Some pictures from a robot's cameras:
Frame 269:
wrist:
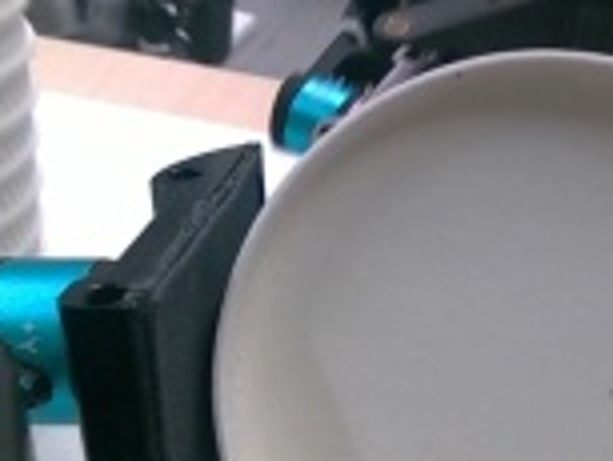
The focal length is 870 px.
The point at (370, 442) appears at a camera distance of 8.1 centimeters.
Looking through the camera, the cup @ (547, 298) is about 7.9 centimeters away.
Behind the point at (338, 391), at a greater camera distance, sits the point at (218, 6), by 199.1 centimeters.
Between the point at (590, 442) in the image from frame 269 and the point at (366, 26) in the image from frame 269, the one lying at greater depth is the point at (366, 26) in the image from frame 269.
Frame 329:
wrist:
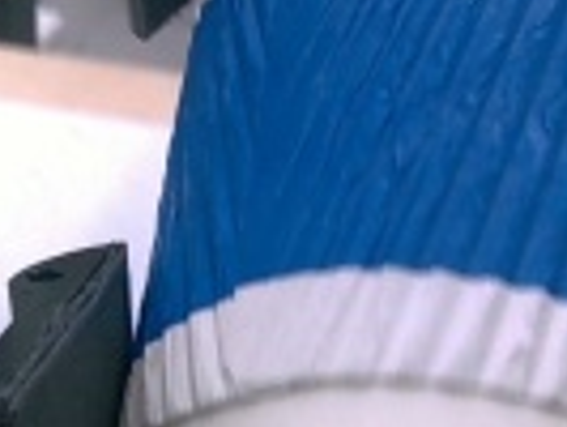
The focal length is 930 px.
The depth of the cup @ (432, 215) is 8.2 centimeters.
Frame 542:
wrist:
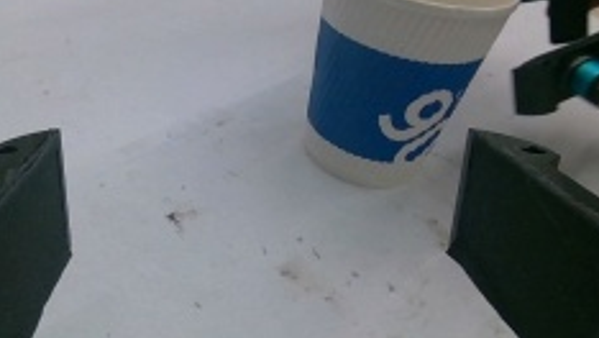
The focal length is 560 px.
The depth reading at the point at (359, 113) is 24.5 centimeters.
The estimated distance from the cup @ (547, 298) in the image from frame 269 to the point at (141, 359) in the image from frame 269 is 3.6 centimeters.
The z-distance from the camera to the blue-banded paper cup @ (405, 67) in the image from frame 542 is 22.8 centimeters.
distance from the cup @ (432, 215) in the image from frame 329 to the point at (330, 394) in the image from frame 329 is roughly 1.9 centimeters
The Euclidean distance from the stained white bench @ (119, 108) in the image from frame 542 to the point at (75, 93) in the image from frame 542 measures 2.7 centimeters.
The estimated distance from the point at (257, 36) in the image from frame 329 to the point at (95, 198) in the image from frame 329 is 33.8 centimeters.
